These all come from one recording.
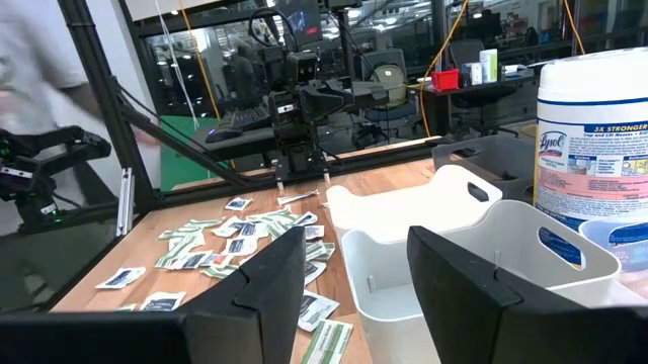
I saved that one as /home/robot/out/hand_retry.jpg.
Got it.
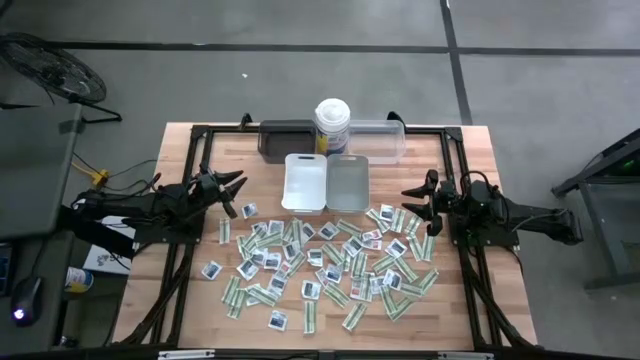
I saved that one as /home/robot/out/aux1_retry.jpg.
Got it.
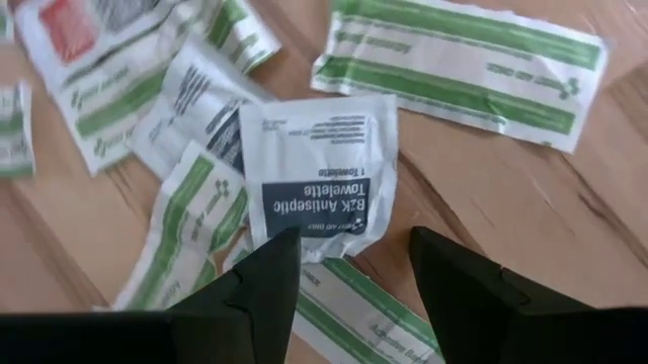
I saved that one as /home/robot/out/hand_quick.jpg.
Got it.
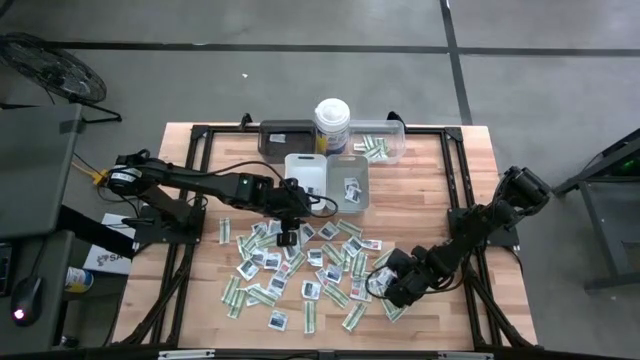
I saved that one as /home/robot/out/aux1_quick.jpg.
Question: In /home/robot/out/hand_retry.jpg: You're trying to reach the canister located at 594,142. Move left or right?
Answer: right

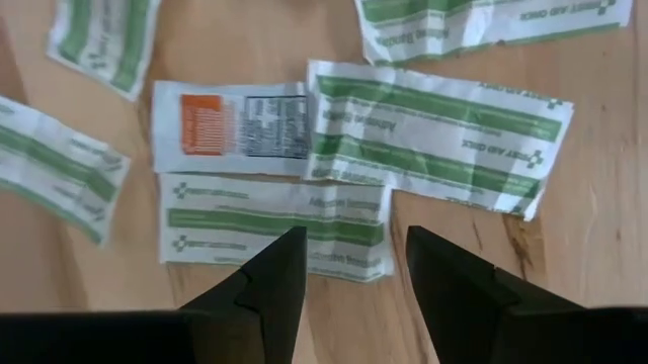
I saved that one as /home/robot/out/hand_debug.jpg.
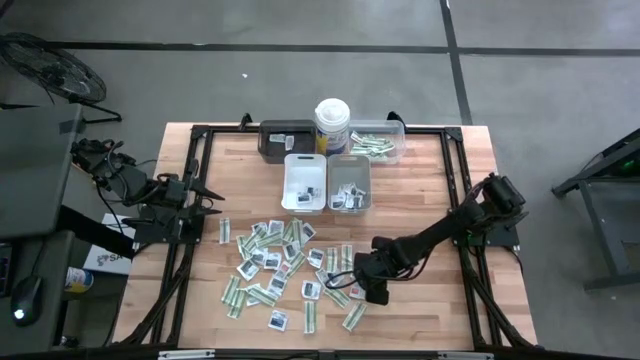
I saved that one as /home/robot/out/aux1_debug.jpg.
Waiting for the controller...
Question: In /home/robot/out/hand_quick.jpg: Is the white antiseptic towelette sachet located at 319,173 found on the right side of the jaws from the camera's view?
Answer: No

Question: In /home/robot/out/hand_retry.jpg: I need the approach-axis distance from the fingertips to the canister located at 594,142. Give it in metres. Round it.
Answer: 0.18

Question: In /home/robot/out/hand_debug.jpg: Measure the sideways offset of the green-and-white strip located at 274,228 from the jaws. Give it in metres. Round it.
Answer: 0.03 left

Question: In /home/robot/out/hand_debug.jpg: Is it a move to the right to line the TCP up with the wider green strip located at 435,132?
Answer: Yes

